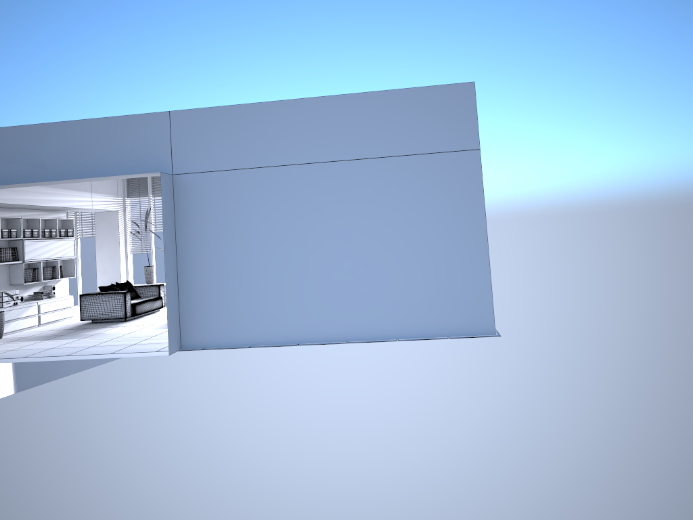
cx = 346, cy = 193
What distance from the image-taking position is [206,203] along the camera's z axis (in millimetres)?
7611

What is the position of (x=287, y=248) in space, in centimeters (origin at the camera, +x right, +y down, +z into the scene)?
(-73, 69, 744)

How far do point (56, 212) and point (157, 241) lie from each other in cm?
1252

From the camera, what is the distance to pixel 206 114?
7.68 m

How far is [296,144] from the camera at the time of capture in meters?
7.51

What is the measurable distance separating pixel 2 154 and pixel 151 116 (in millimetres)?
2149

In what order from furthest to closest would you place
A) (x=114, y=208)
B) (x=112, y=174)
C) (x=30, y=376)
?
(x=30, y=376)
(x=114, y=208)
(x=112, y=174)

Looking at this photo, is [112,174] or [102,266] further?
[102,266]

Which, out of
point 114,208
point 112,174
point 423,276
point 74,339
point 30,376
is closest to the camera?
point 423,276

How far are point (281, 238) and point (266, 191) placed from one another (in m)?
0.63

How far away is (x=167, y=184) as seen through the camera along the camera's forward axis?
296 inches

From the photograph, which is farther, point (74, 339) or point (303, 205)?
point (74, 339)

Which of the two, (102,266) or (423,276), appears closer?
(423,276)

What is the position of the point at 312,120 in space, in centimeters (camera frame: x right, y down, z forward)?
(-43, -91, 750)

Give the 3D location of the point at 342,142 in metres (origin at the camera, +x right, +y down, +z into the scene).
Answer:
(-0.05, -0.64, 7.44)

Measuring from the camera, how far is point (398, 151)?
7345mm

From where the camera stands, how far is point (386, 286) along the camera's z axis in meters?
7.26

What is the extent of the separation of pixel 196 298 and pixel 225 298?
14.7 inches

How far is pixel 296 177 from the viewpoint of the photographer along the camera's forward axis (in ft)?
24.6

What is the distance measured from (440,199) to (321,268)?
1683 mm

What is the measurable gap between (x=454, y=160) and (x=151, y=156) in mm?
3869

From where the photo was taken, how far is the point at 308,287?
24.2 ft

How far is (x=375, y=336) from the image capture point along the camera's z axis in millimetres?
7245
